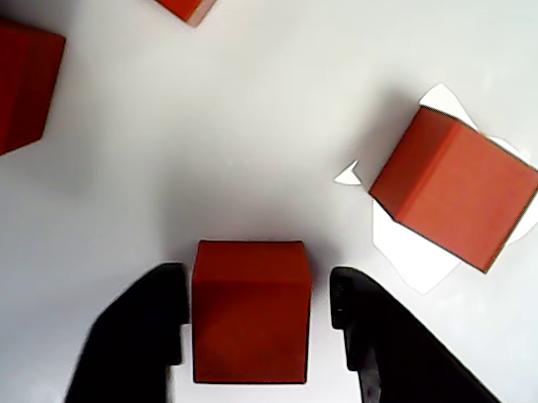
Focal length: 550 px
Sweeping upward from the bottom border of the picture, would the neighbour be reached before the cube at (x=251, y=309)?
no
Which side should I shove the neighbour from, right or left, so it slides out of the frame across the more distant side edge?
right
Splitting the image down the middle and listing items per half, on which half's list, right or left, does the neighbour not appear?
left
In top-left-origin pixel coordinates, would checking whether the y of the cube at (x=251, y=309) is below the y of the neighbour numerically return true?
no
